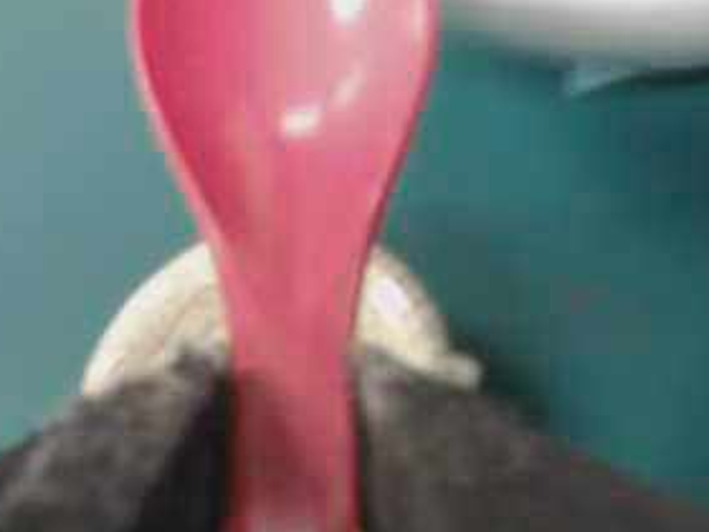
Of the point at [421, 330] and the point at [631, 502], the one in front from the camera's view is the point at [631, 502].
Seen from the camera, the point at [82, 241] lies at a depth of 33 centimetres.
When the point at [679, 160] and the point at [424, 305] are compared by distance to the camera, the closer is the point at [424, 305].
In camera coordinates, the point at [446, 333] has a depth of 30 centimetres.
The z-distance from the camera to the point at [56, 409] is 31 centimetres.
